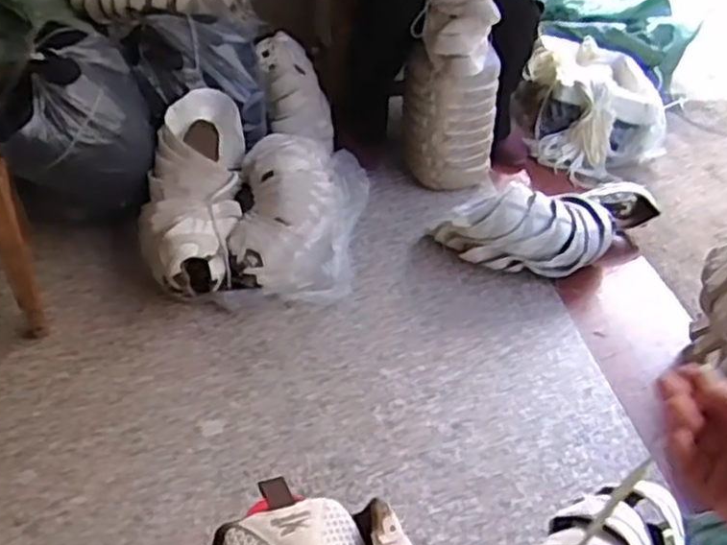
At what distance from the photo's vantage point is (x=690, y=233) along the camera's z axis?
64.06 inches

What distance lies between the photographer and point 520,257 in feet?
4.53

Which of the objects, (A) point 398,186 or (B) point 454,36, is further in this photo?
(A) point 398,186

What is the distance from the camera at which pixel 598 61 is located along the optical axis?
199.4 centimetres

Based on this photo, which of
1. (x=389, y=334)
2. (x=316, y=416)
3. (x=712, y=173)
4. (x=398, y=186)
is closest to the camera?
(x=316, y=416)

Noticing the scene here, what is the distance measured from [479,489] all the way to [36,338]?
29.46 inches

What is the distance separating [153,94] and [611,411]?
99.6 centimetres

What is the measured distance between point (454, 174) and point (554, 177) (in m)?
0.28

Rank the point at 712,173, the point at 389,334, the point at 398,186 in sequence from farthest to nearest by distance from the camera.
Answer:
the point at 712,173, the point at 398,186, the point at 389,334

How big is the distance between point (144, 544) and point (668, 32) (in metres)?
2.02

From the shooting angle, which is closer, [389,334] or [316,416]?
[316,416]

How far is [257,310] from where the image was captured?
4.193 feet

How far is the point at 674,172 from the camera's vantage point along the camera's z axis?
188.8 centimetres

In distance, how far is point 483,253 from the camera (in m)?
1.39

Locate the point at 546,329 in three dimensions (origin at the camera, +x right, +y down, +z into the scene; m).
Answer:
(0.322, 0.100, 1.294)

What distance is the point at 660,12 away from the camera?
2.35m

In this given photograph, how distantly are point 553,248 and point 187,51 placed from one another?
799 millimetres

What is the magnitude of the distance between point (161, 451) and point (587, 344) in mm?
717

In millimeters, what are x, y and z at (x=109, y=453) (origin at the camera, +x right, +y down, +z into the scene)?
(-355, 254, 1052)

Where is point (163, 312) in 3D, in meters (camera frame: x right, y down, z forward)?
(-0.344, 0.068, 1.285)

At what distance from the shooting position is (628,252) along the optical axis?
4.906ft

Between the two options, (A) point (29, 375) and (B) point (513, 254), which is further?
(B) point (513, 254)

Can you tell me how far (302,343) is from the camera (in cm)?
123.1
